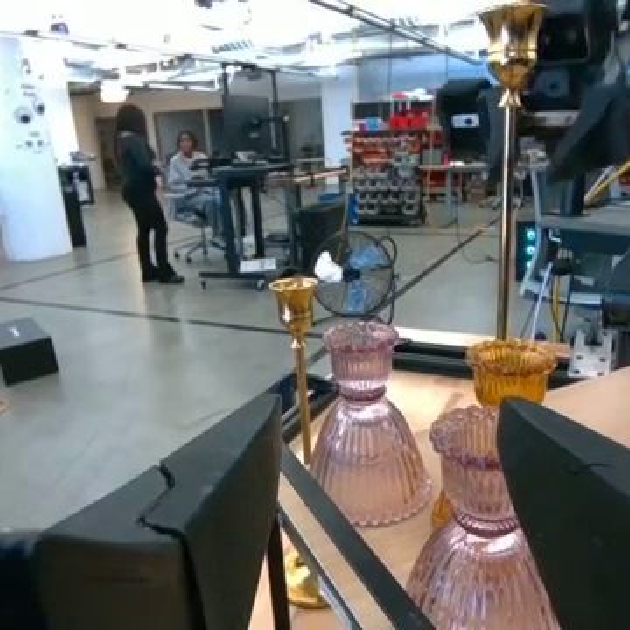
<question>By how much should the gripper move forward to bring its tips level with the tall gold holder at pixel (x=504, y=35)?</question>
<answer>roughly 187 millimeters</answer>
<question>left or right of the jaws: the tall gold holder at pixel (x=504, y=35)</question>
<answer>right</answer>
